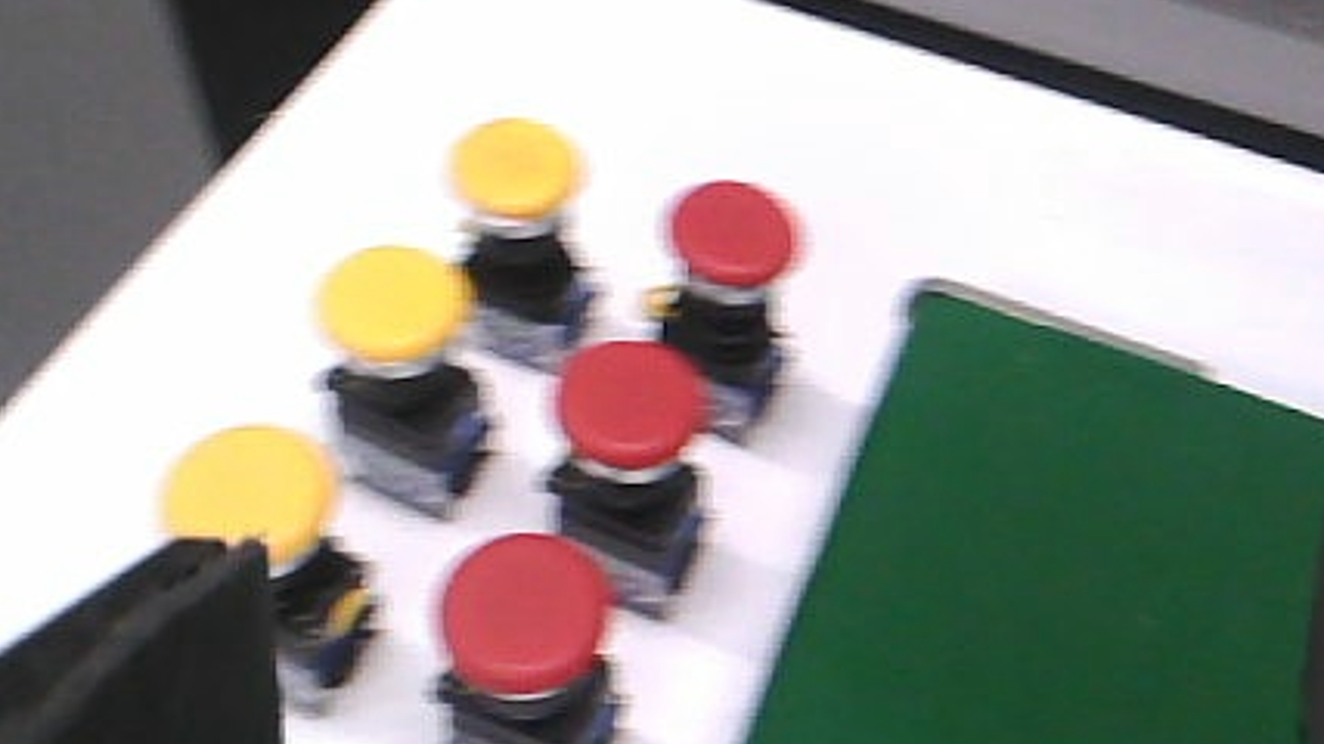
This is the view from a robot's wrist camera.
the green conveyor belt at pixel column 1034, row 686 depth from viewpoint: 337 millimeters
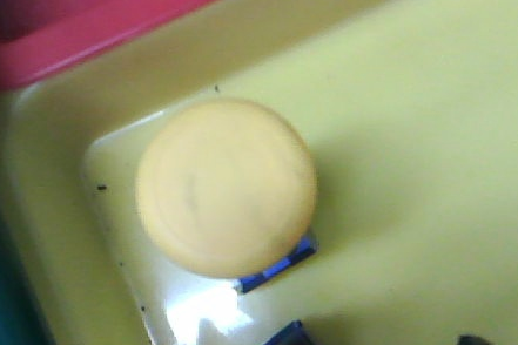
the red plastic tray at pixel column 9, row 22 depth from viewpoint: 203 millimeters
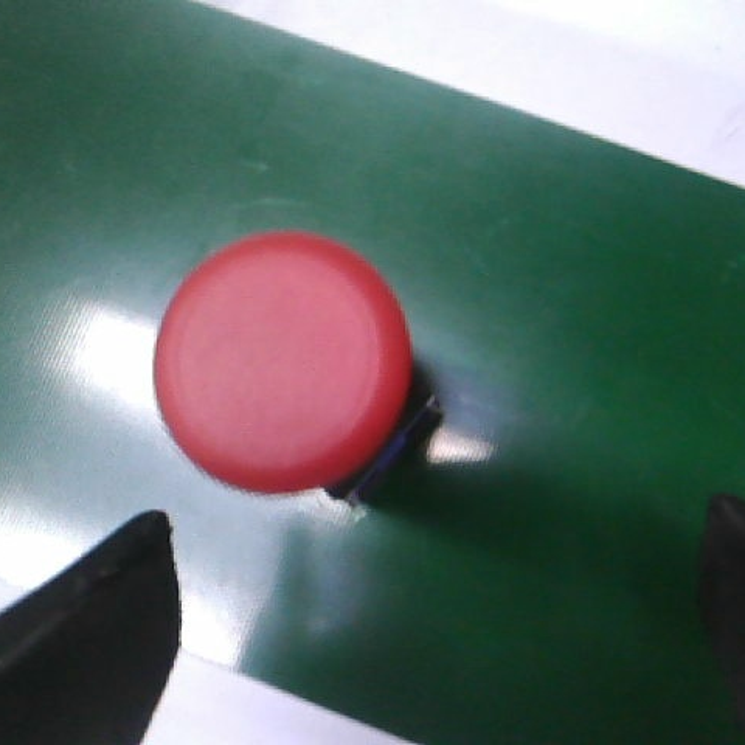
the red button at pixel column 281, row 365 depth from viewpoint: 87 millimeters
